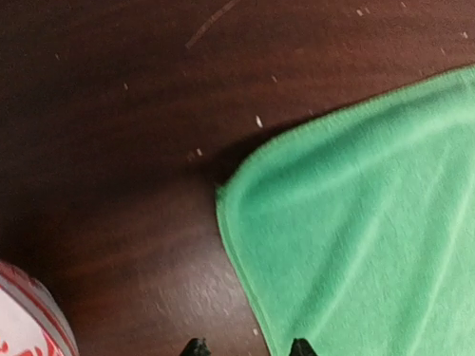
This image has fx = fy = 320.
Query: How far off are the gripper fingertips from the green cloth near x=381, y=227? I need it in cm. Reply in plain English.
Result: Straight-line range from the fingertips to the green cloth near x=381, y=227: 12.3 cm.
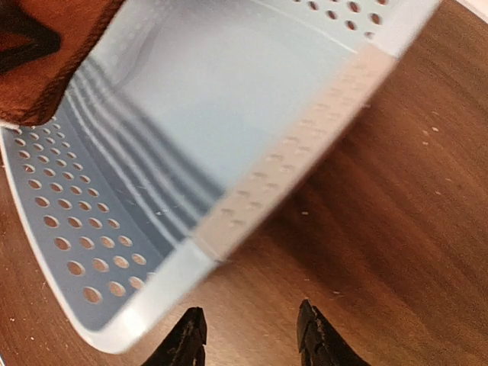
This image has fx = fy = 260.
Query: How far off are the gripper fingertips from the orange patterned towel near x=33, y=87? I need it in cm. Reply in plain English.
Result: Straight-line range from the fingertips to the orange patterned towel near x=33, y=87: 16.6 cm.
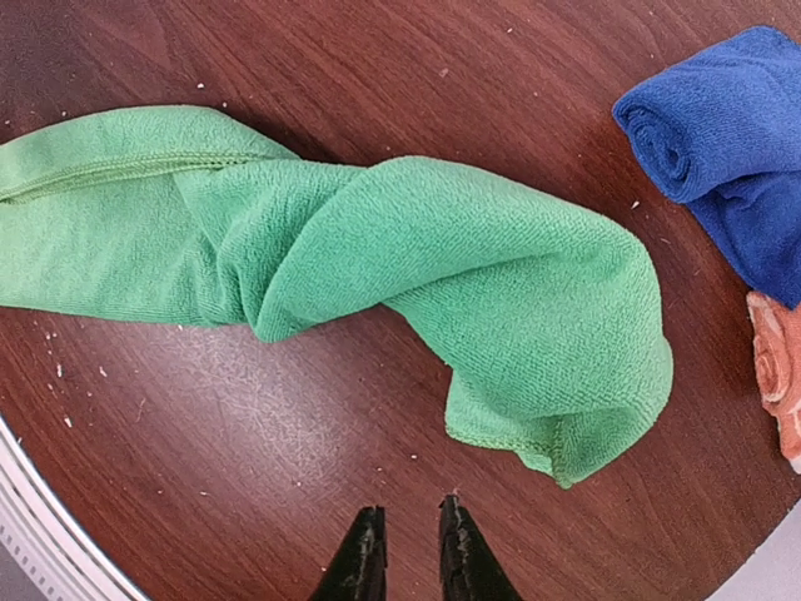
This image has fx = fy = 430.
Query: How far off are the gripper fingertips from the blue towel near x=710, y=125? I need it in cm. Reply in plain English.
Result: Straight-line range from the fingertips to the blue towel near x=710, y=125: 16.8 cm.
